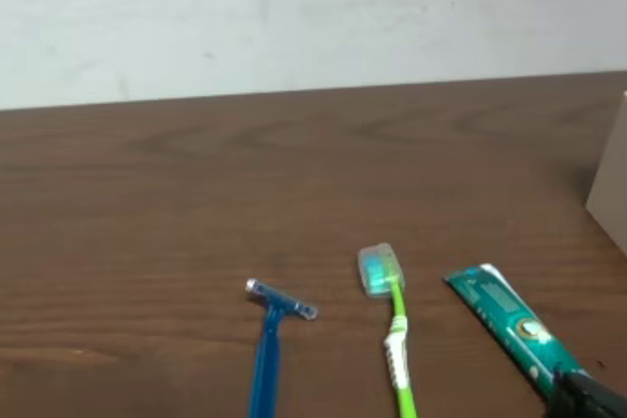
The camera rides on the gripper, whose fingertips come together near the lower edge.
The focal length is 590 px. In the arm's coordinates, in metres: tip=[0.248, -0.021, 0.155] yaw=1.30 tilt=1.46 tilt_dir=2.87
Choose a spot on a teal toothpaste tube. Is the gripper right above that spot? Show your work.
Teal toothpaste tube: pixel (538, 353)
Where the gripper would land: below the picture
Offset right in the picture ≈ 0.147 m
Offset up in the picture ≈ 0.148 m
Picture right, in the arm's axes = (cos(yaw), sin(yaw)) = (cos(1.30), sin(1.30)) = (0.267, 0.964)
Picture up, in the arm's axes = (-sin(yaw), cos(yaw)) = (-0.964, 0.267)
Move = offset right × picture right + offset up × picture up = 0.147 × (0.267, 0.964) + 0.148 × (-0.964, 0.267) = (-0.103, 0.181) m
New position = tip + move = (0.248, -0.021) + (-0.103, 0.181) = (0.145, 0.160) m
Distance to move = √((-0.103)² + 0.181²) = 0.208 m
Lined up (within 0.02 m)? 0.208 ≥ 0.02, so no
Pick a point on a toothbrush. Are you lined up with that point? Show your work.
Toothbrush: pixel (380, 271)
Where the gripper would land: below the picture
Offset right in the picture ≈ 0.080 m
Offset up in the picture ≈ 0.217 m
Picture right, in the arm's axes = (cos(yaw), sin(yaw)) = (cos(1.30), sin(1.30)) = (0.267, 0.964)
Picture up, in the arm's axes = (-sin(yaw), cos(yaw)) = (-0.964, 0.267)
Move = offset right × picture right + offset up × picture up = 0.080 × (0.267, 0.964) + 0.217 × (-0.964, 0.267) = (-0.188, 0.135) m
New position = tip + move = (0.248, -0.021) + (-0.188, 0.135) = (0.060, 0.114) m
Distance to move = √((-0.188)² + 0.135²) = 0.231 m
Lined up (within 0.02 m)? 0.231 ≥ 0.02, so no
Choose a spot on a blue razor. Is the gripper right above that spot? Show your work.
Blue razor: pixel (284, 306)
Where the gripper would land: below the picture
Offset right in the picture ≈ 0.021 m
Offset up in the picture ≈ 0.199 m
Picture right, in the arm's axes = (cos(yaw), sin(yaw)) = (cos(1.30), sin(1.30)) = (0.267, 0.964)
Picture up, in the arm's axes = (-sin(yaw), cos(yaw)) = (-0.964, 0.267)
Move = offset right × picture right + offset up × picture up = 0.021 × (0.267, 0.964) + 0.199 × (-0.964, 0.267) = (-0.186, 0.073) m
New position = tip + move = (0.248, -0.021) + (-0.186, 0.073) = (0.062, 0.052) m
Distance to move = √((-0.186)² + 0.073²) = 0.200 m
Lined up (within 0.02 m)? 0.200 ≥ 0.02, so no
